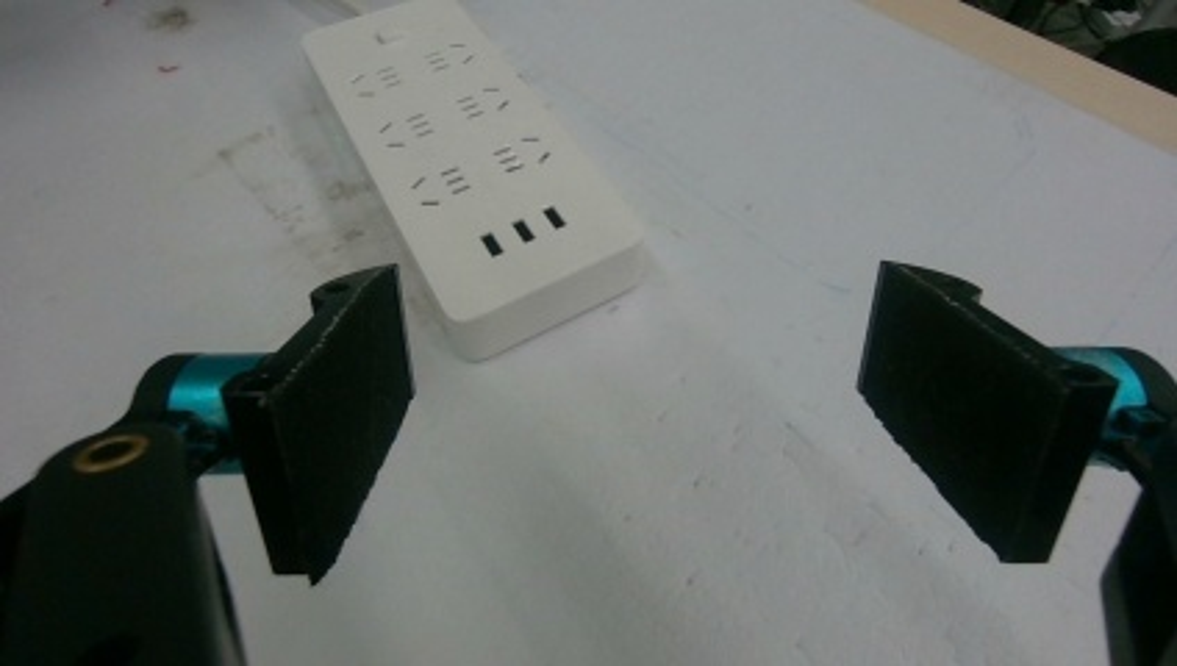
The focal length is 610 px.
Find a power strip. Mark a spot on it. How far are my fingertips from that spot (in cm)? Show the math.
Where the fingertips would meet: at (635, 367), depth ~ 11.2 cm
Power strip: at (462, 167), depth ~ 26.2 cm
Ahead = object depth - fingertip depth = 26.2 - 11.2 = 15.0 cm
Right of the fingertips ~ -6.3 cm
Down from the fingertips ~ -7.8 cm
Distance = sqrt(ahead**2 + right**2 + down**2) = sqrt(15.0**2 + (-6.3)**2 + (-7.8)**2) = 18.0 cm
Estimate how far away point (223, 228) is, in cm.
28.4
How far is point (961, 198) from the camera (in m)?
0.286
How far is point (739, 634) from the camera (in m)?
0.188
